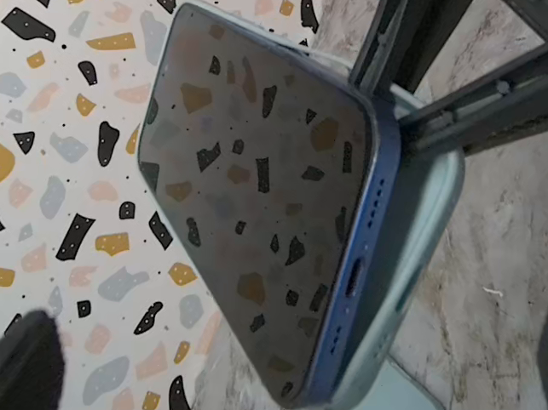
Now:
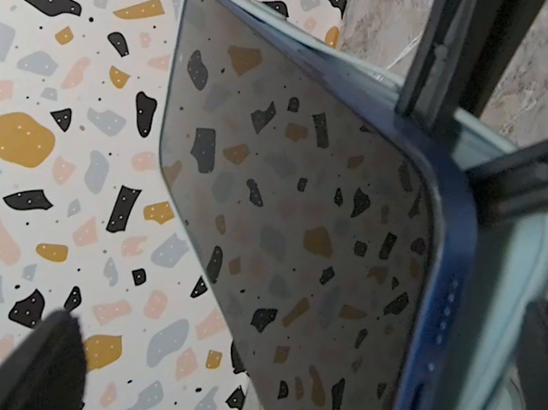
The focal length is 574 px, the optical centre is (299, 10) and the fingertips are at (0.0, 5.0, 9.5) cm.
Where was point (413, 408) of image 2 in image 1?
[352, 280]
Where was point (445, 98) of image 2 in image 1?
[383, 73]
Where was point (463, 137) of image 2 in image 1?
[396, 103]
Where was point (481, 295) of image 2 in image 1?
[405, 216]
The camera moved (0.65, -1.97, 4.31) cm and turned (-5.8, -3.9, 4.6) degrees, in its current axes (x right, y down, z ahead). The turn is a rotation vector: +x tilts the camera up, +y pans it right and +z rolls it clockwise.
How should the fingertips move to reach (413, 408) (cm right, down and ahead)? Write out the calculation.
Match in image 1: (352, 280)
Lens distortion: small
Without the rotation = (352, 280) rotated by (5.8, 3.9, -4.6) degrees = (407, 208)
Disparity in y = 208 - 408 = -200 px
Pixels from centre = 208 - 10 = 198 px
Depth = (focal length · move down - pixels from centre · move ahead) / disparity = (574 · (-1.97) - 198 · 4.31) / (-200) = (-1130.78 - 853.38) / (-200) = -1984.16 / (-200) = 9.9 cm
Right of the camera ≈ 2.0 cm
Down from the camera ≈ 6.4 cm
From the fingertips = (right, down, depth) - fingertips = (2.0, 6.4, 9.9) - (0.0, 5.0, 9.5) = (2.0, 1.4, 0.4) cm
Would the fingertips close on that exact spot? maybe
